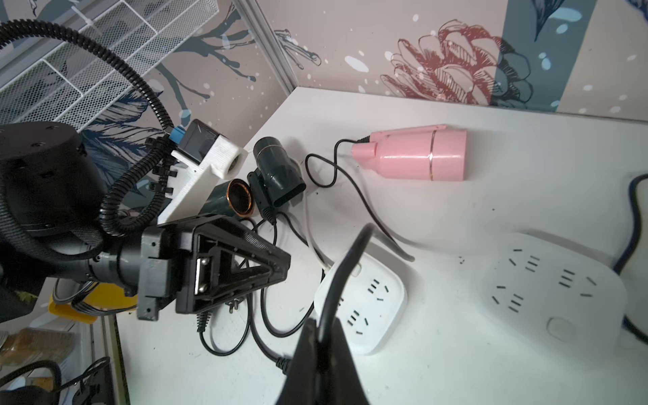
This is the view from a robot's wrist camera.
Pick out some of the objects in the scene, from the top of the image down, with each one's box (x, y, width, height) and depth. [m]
1. pink hair dryer: [352, 125, 115, 56], 0.299 m
2. dark green hair dryer: [247, 137, 59, 87], 0.422 m
3. white power strip: [478, 234, 149, 133], 0.202 m
4. white power strip: [314, 253, 93, 102], 0.272 m

